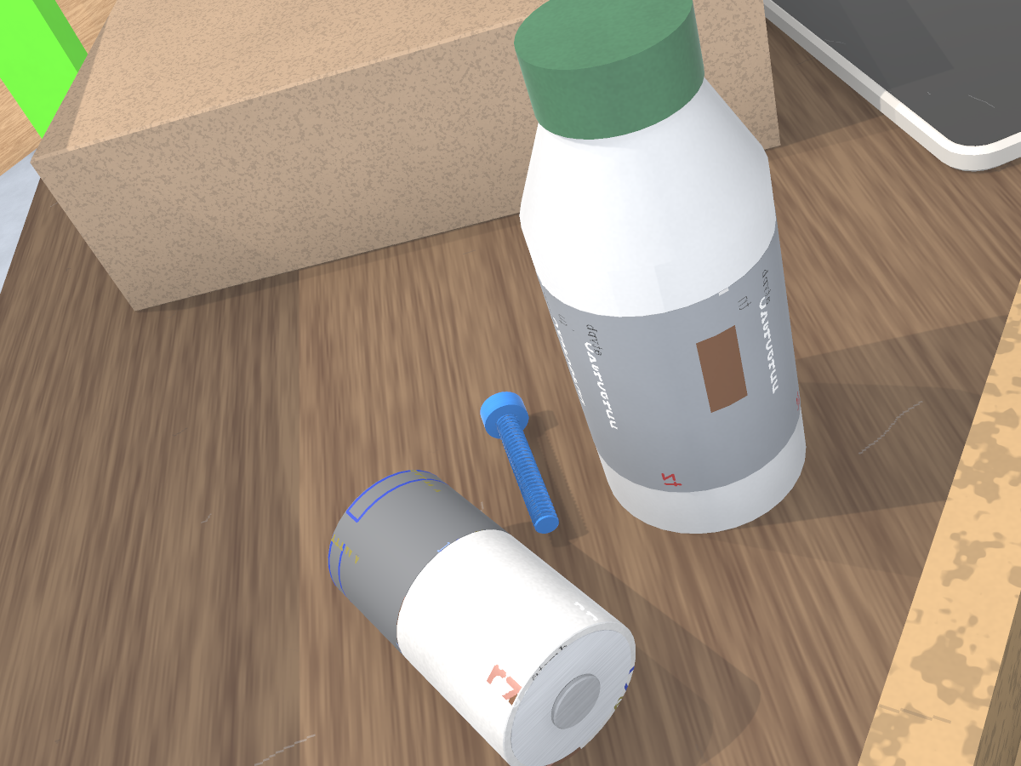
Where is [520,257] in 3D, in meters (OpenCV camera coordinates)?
(0.003, -0.038, 0.321)

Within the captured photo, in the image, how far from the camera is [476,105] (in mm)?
310

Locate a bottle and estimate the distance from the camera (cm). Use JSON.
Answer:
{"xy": [660, 264], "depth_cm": 18.0}

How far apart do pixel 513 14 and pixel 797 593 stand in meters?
0.18

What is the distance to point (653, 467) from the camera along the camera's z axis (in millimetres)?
220

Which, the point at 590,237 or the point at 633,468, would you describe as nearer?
the point at 590,237

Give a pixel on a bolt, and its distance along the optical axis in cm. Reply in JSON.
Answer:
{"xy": [510, 428], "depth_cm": 26.0}

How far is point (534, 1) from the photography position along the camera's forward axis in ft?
0.97

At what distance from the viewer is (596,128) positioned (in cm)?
17.2

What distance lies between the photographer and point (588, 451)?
259 millimetres

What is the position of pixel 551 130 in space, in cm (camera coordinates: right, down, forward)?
(0.7, -4.3, 17.8)

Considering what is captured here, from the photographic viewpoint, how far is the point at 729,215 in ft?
0.59

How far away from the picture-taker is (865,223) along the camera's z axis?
28.9cm

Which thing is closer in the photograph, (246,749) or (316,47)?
(246,749)

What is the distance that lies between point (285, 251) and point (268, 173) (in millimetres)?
30

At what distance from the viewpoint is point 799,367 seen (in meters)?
0.26

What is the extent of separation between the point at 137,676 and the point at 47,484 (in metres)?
0.09

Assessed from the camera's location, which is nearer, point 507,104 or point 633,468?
point 633,468

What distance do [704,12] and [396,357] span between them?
129 millimetres
